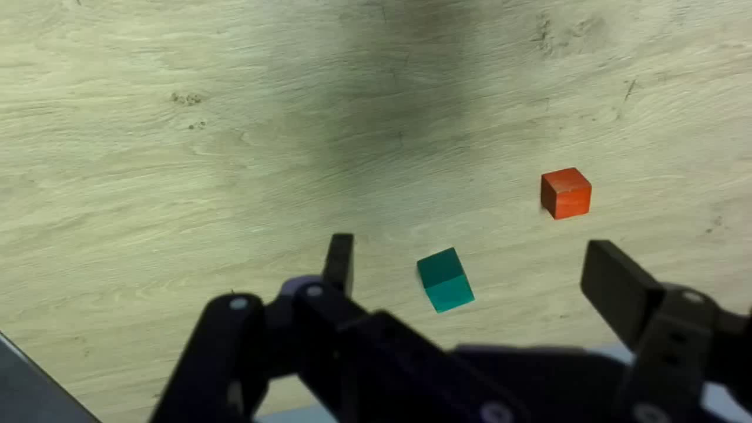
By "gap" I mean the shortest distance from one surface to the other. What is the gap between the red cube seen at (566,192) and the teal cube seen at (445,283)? About 11.5 centimeters
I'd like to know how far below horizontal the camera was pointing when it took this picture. About 52 degrees
